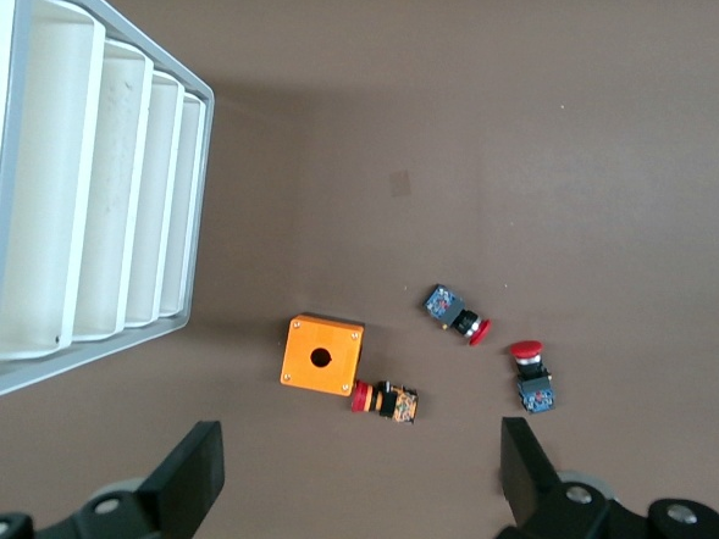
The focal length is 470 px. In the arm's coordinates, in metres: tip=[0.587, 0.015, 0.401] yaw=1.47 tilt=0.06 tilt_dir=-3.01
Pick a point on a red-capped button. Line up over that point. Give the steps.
Red-capped button: pixel (525, 350)
Where the gripper would land: (391, 295)
Offset right in the picture: about 0.153 m
Offset up in the picture: about -0.065 m
Picture right, in the arm's axes = (cos(yaw), sin(yaw)) = (cos(1.47), sin(1.47)) = (0.101, 0.995)
Picture up, in the arm's axes = (-sin(yaw), cos(yaw)) = (-0.995, 0.101)
Move = offset right * picture right + offset up * picture up = 0.153 * (0.101, 0.995) + (-0.065) * (-0.995, 0.101) = (0.080, 0.146) m
New position = tip + move = (0.587, 0.015) + (0.080, 0.146) = (0.667, 0.161) m
Length of the move = sqrt(0.080^2 + 0.146^2) = 0.166 m
Lined up already (within 0.02 m)? 0.166 >= 0.02, so no
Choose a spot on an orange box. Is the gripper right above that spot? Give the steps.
Orange box: pixel (324, 346)
Where the gripper would land: (391, 295)
Offset right in the picture: about -0.073 m
Offset up in the picture: about -0.048 m
Picture right, in the arm's axes = (cos(yaw), sin(yaw)) = (cos(1.47), sin(1.47)) = (0.101, 0.995)
Picture up, in the arm's axes = (-sin(yaw), cos(yaw)) = (-0.995, 0.101)
Move = offset right * picture right + offset up * picture up = -0.073 * (0.101, 0.995) + (-0.048) * (-0.995, 0.101) = (0.040, -0.077) m
New position = tip + move = (0.587, 0.015) + (0.040, -0.077) = (0.627, -0.062) m
Length of the move = sqrt(0.040^2 + (-0.077)^2) = 0.087 m
Lined up (within 0.02 m)? 0.087 >= 0.02, so no
